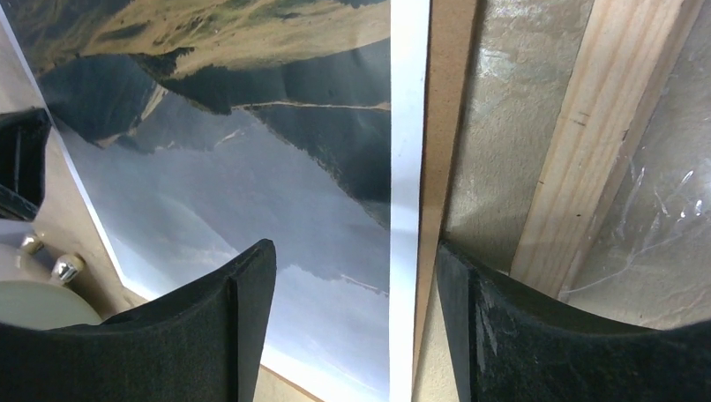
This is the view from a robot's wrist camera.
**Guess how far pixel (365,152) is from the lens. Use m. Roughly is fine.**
Its depth is about 0.14 m.

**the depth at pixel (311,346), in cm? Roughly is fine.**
Pixel (311,346) sits about 23 cm away.

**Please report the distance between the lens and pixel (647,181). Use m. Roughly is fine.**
Somewhere near 0.10 m.

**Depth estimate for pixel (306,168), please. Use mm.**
Maybe 165 mm.

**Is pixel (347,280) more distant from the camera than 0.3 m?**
No

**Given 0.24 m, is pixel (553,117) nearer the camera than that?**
Yes

